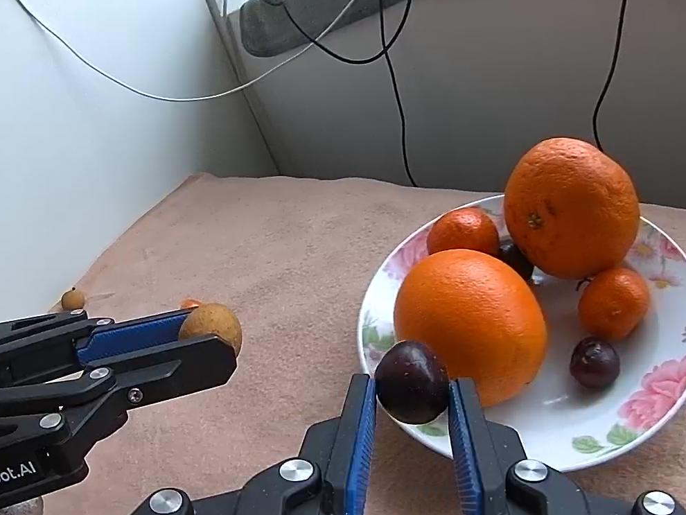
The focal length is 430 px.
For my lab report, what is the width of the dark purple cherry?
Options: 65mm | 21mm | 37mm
21mm
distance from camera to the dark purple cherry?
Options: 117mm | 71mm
117mm
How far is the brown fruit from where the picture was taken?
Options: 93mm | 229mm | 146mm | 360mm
146mm
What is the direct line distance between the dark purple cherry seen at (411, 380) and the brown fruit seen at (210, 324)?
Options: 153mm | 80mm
80mm
